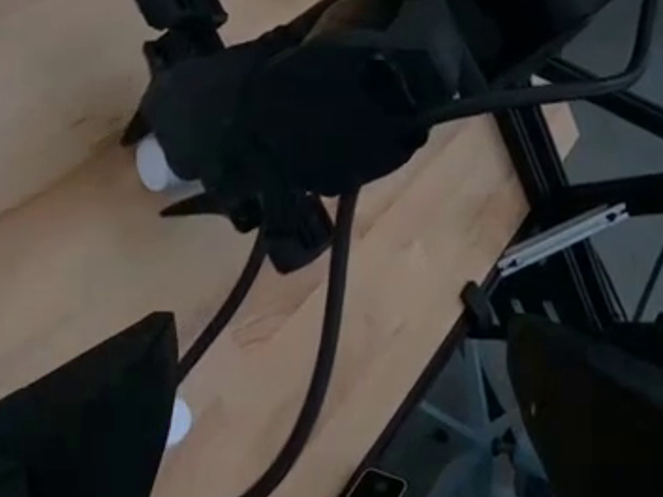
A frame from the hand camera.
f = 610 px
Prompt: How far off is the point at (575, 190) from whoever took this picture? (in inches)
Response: 29.1 inches

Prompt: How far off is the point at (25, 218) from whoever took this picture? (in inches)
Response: 13.4 inches

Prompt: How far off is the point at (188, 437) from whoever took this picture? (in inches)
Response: 16.2 inches

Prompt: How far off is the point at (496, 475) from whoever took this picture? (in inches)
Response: 74.1 inches

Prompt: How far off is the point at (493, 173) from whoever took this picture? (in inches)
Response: 27.9 inches

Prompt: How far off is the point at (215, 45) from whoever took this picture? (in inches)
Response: 13.1 inches

